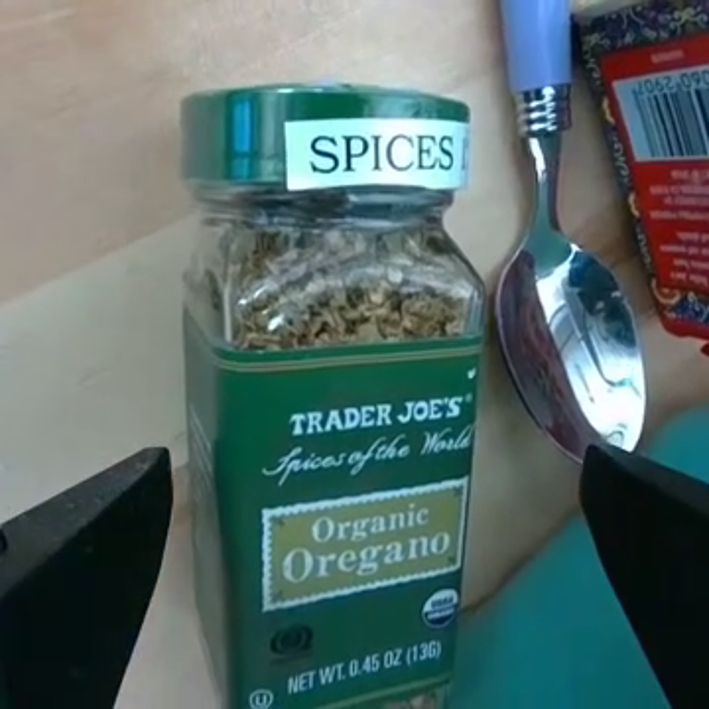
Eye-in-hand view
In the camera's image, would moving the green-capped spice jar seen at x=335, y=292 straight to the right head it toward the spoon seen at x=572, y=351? yes
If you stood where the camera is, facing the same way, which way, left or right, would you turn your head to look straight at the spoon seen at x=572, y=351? right
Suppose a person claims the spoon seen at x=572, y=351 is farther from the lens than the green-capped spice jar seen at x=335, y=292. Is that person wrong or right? right
